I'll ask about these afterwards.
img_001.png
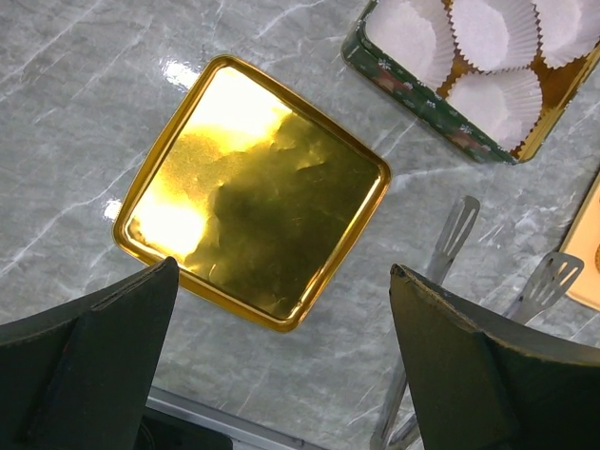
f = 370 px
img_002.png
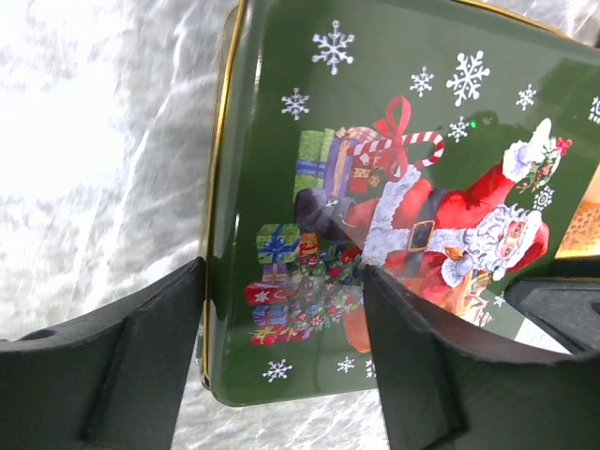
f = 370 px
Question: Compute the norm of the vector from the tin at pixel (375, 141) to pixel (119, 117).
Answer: 108 millimetres.

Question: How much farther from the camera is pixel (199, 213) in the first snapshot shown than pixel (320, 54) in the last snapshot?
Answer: 200 millimetres.

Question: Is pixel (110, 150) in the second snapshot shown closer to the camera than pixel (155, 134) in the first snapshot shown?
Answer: Yes.

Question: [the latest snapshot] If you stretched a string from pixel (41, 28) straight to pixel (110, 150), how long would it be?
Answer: 49 millimetres.

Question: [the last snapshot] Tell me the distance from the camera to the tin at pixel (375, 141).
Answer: 126 millimetres.

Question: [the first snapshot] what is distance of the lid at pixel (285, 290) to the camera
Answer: 330 millimetres.

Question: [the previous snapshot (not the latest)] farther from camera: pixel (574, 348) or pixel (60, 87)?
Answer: Pixel (60, 87).

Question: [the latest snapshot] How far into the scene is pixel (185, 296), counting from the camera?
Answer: 123 millimetres.

